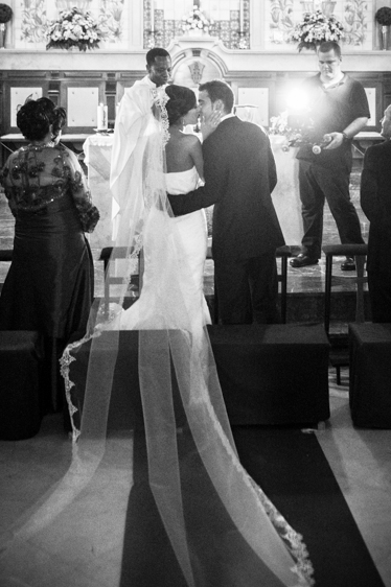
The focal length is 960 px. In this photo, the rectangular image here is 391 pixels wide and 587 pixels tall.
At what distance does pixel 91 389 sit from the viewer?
4401 millimetres

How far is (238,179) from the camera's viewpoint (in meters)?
5.02

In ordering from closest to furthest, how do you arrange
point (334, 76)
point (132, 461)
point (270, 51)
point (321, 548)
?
point (321, 548) < point (132, 461) < point (334, 76) < point (270, 51)

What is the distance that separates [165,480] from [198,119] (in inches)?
83.6

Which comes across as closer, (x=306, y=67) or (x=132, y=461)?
(x=132, y=461)

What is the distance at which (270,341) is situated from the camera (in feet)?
15.4

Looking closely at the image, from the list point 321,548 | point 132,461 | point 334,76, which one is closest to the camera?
point 321,548

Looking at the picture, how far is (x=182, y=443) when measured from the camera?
452 centimetres

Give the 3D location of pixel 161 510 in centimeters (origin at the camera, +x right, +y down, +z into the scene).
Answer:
(-13, 83, 372)

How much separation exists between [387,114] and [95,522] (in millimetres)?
2759

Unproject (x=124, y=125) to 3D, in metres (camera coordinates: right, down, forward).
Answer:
(-0.52, -1.24, 7.00)

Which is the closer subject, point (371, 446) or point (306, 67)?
point (371, 446)

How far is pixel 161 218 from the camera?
4.59 m

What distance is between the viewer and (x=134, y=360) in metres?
4.64

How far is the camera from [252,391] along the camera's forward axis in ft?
15.5

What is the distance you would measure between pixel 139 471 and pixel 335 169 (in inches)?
125

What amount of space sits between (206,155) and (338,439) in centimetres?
159

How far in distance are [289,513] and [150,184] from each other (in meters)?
1.70

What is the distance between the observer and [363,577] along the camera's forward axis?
130 inches

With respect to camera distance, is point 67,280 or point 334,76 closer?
point 67,280

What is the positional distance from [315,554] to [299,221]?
464cm

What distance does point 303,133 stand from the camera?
6634 millimetres

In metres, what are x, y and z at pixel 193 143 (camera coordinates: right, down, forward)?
(-0.01, -0.77, 4.88)
